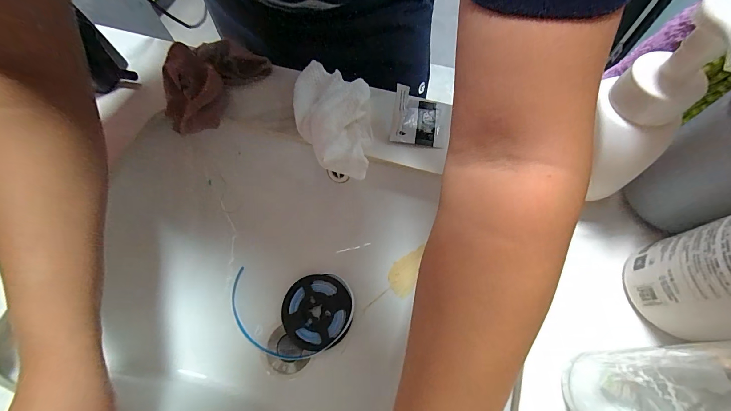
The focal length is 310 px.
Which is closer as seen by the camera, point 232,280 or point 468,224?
point 468,224

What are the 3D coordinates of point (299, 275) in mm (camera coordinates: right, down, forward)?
(-93, 98, 434)

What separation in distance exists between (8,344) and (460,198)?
425 millimetres

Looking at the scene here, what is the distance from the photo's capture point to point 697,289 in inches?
7.98

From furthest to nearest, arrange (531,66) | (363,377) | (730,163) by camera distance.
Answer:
(363,377), (730,163), (531,66)

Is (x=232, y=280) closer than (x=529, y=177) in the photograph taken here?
No

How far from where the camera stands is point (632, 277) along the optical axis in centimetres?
25.7

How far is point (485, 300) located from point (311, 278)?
11.06 inches

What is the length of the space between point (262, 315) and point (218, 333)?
0.181 ft

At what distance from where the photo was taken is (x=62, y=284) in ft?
0.753

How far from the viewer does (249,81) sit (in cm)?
37.7

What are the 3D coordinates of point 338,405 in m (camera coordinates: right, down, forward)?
(-0.032, 0.232, 0.357)

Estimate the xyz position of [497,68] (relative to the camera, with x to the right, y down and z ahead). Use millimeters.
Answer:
(72, -75, 167)

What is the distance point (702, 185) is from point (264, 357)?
473mm

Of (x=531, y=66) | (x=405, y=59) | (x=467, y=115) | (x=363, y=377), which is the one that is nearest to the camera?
(x=531, y=66)

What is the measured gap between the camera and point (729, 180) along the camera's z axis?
0.215m

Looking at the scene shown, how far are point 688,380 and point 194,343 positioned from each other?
1.521 ft

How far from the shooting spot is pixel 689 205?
246mm

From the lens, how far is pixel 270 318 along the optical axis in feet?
1.363

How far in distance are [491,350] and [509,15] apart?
182 mm

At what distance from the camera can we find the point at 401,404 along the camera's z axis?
209 mm

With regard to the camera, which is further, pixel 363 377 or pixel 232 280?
pixel 232 280

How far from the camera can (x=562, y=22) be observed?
0.146m
